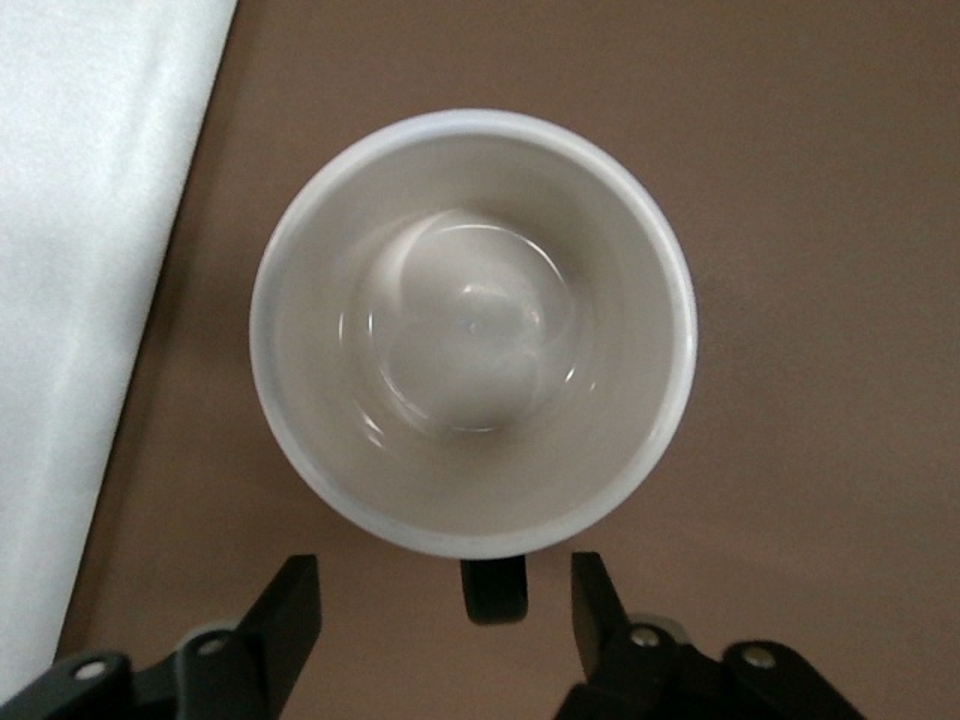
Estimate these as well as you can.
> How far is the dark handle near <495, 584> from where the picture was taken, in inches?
7.9 inches
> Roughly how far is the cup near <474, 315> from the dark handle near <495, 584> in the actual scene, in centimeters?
9.4 centimeters
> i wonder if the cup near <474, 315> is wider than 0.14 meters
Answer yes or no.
no
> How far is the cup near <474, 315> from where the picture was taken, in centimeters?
20.4 centimeters
